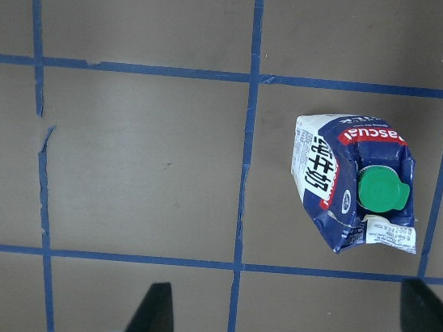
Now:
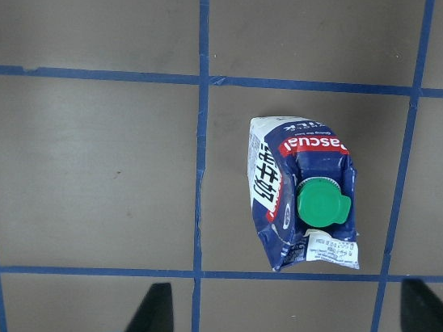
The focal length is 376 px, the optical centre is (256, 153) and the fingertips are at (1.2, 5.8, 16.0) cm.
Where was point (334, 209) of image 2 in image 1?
[393, 195]
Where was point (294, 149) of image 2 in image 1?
[355, 138]
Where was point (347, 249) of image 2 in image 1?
[405, 234]
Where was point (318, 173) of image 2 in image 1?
[378, 161]
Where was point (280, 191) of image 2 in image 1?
[336, 180]
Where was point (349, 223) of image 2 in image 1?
[407, 209]
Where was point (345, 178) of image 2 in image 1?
[404, 167]
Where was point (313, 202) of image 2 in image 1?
[373, 188]
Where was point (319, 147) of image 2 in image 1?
[378, 138]
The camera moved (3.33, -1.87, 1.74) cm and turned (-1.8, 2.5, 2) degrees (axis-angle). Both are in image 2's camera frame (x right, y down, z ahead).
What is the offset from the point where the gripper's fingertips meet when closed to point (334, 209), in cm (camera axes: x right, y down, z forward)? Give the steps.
Match in image 1: (393, 195)
Lens distortion: small
With the camera's turn undone = (393, 195) rotated by (1.8, -2.5, -2) degrees = (375, 178)
Shift in x = 375 - 334 = 41 px
Pixels from centre = 375 - 256 = 119 px
Depth = (focal length × move right - pixels from centre × move ahead) / shift = (376 × 3.33 - 119 × 1.74) / 41 = (1252.08 - 207.06) / 41 = 1045.02 / 41 = 25.5 cm
Right of the camera = (x - centre x) × depth / focal length = (334 - 256) × 25.5 / 376 = 5.3 cm
Down from the camera = (y - centre y) × depth / focal length = (209 - 153) × 25.5 / 376 = 3.8 cm
From the fingertips = (right, down, depth) - fingertips = (5.3, 3.8, 25.5) - (1.2, 5.8, 16.0) = (4.1, -2.0, 9.5) cm
Between the fingers? no
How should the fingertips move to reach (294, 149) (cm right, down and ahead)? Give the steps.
Match in image 1: (355, 138)
Lens distortion: small
With the camera's turn undone = (355, 138) rotated by (1.8, -2.5, -2) degrees = (337, 123)
Shift in x = 337 - 294 = 43 px
Pixels from centre = 337 - 256 = 81 px
Depth = (focal length × move right - pixels from centre × move ahead) / shift = (376 × 3.33 - 81 × 1.74) / 43 = (1252.08 - 140.94) / 43 = 1111.14 / 43 = 25.8 cm
Right of the camera = (x - centre x) × depth / focal length = (294 - 256) × 25.8 / 376 = 2.6 cm
Down from the camera = (y - centre y) × depth / focal length = (149 - 153) × 25.8 / 376 = -0.3 cm
From the fingertips = (right, down, depth) - fingertips = (2.6, -0.3, 25.8) - (1.2, 5.8, 16.0) = (1.4, -6.1, 9.8) cm
Between the fingers? no
